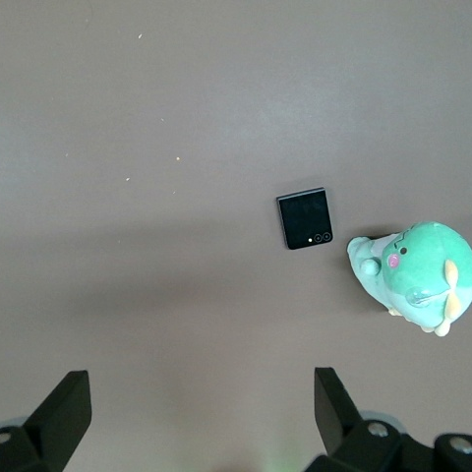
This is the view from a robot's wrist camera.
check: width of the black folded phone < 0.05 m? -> No
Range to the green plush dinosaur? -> The picture puts the green plush dinosaur at a depth of 0.428 m.
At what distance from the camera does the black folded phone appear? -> From the lens, the black folded phone is about 0.572 m away.
